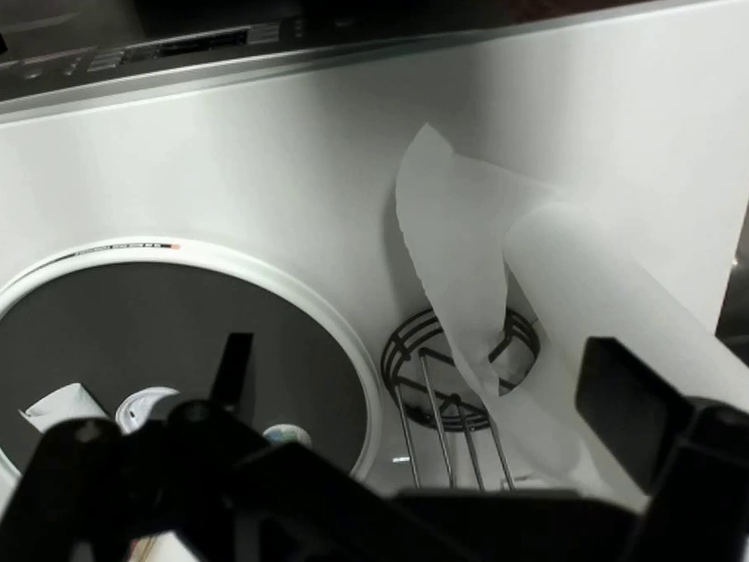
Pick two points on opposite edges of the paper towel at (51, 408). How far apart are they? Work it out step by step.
Actual size ≈ 8.2 cm
Endpoints: (22, 415), (94, 399)
Apparent size = √((94 − 22)² + (415 − 399)²) = 74 px
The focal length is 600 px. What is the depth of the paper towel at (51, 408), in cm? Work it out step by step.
Distance = focal length × actual size ÷ apparent size = 600 × 8.2 ÷ 74 = 66.5 cm
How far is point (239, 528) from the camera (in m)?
0.10
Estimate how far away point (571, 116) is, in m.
0.50
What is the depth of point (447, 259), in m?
0.54
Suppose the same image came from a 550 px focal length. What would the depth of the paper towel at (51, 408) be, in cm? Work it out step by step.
Distance = focal length × actual size ÷ apparent size = 550 × 8.2 ÷ 74 = 60.9 cm
